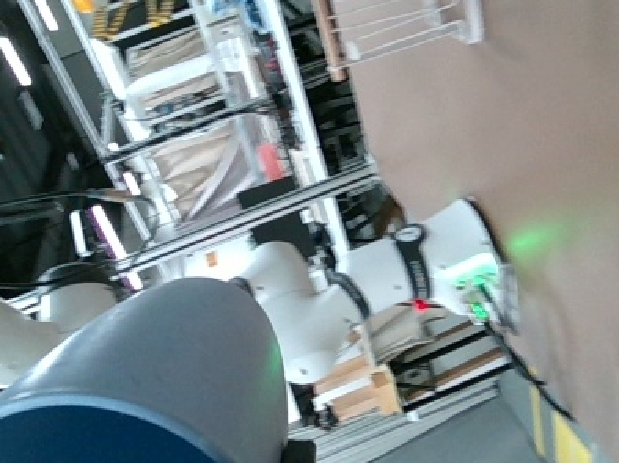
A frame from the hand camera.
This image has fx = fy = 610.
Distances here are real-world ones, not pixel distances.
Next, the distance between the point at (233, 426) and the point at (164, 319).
approximately 1.5 inches
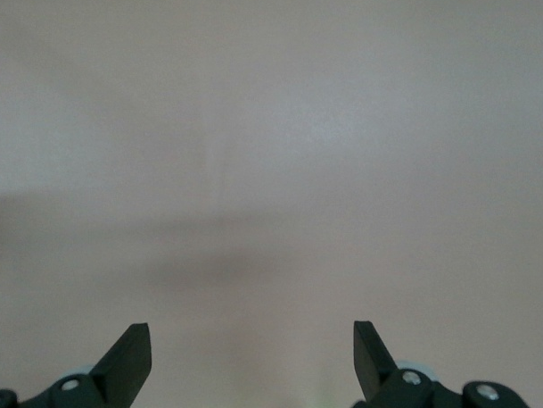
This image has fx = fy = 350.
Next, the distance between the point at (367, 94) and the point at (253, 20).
approximately 10.0 inches
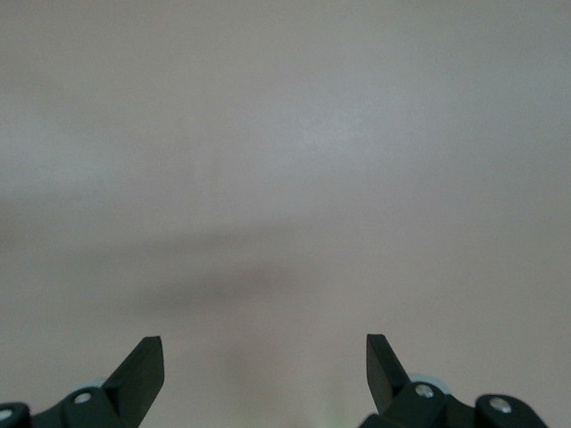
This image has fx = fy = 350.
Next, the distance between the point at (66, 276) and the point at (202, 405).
approximately 14.5 inches
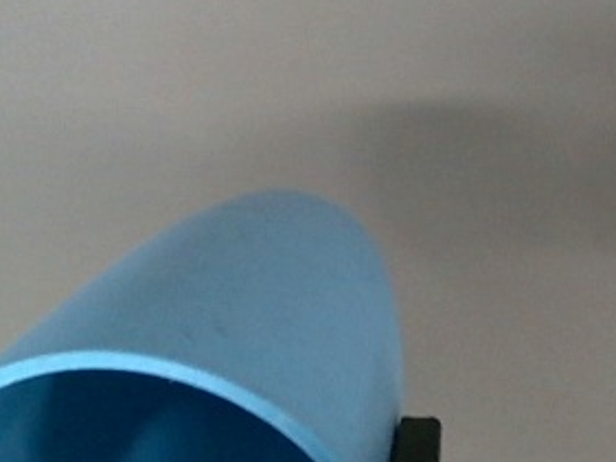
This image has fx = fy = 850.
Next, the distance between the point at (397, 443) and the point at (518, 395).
approximately 7.5 inches
